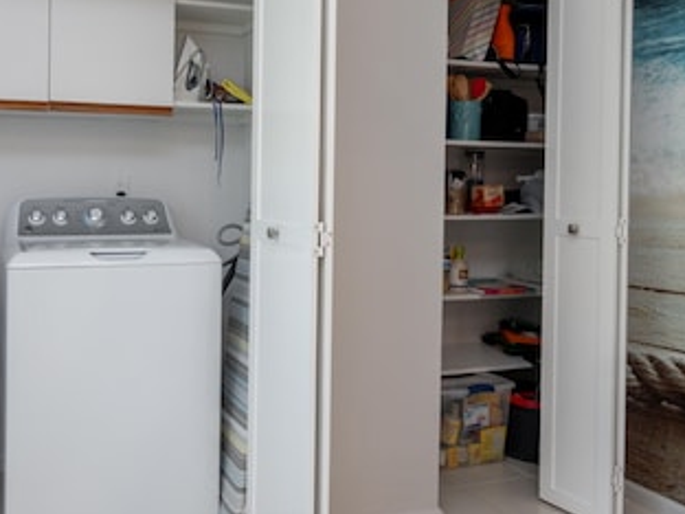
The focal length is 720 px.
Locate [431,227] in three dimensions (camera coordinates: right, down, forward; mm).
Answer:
(322, -117, 2718)

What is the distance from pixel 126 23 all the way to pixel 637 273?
2277 mm

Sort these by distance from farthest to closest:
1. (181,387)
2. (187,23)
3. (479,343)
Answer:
(479,343), (187,23), (181,387)

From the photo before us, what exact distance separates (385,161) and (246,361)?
87cm

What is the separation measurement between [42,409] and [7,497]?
0.30 meters

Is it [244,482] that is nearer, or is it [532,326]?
[244,482]

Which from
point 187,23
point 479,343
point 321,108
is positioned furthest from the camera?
point 479,343

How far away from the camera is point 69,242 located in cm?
265

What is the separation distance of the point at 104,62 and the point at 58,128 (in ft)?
1.53

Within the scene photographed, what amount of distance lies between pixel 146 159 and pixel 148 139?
3.4 inches

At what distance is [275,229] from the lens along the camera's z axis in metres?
2.28

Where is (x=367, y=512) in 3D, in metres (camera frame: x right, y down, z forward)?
(0.08, 0.90, 2.72)

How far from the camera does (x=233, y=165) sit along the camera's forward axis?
126 inches

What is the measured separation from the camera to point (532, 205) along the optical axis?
3.54 m

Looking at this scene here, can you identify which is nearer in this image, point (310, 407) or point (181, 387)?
point (310, 407)

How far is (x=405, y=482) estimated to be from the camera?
278 centimetres

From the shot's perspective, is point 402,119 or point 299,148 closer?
point 299,148

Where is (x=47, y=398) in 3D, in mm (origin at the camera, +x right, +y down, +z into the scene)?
(-960, 456, 2323)

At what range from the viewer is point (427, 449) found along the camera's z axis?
280 centimetres

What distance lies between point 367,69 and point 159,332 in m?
1.17

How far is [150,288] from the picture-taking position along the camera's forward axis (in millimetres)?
2416

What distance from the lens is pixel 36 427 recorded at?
2.32 metres

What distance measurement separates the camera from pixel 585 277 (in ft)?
9.34
